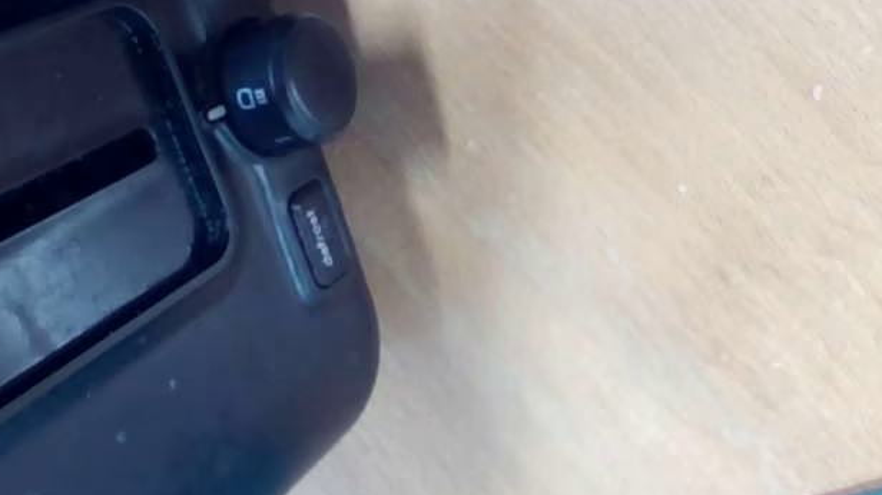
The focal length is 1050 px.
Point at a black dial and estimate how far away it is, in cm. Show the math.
Location: (288, 63)
Edges: (278, 18), (299, 146)
Size in pixels = √((299 - 278)² + (146 - 18)²) = 130 px
Actual size ≈ 3.2 cm
Depth = focal length · actual size / size in pixels = 1050 · 3.2 / 130 = 25.8 cm
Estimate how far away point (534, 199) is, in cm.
31.1
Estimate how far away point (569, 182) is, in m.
0.303
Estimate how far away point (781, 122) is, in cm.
26.6
